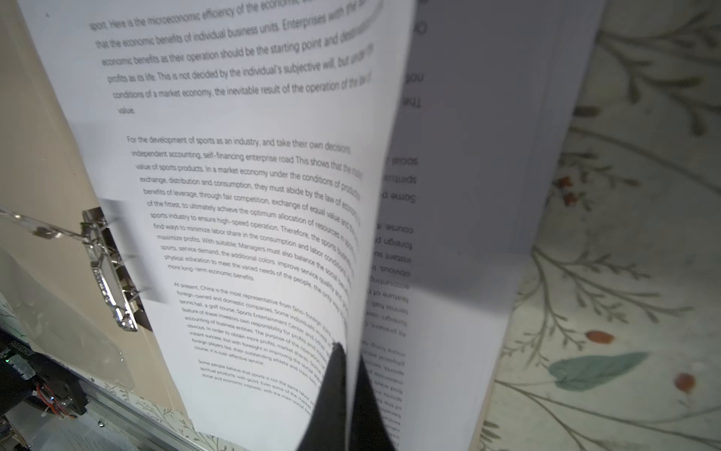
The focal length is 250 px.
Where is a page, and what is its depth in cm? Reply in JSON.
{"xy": [499, 57], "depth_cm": 7.5}
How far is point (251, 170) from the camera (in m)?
0.11
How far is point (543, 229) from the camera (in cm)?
8.9
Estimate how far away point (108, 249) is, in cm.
14.5
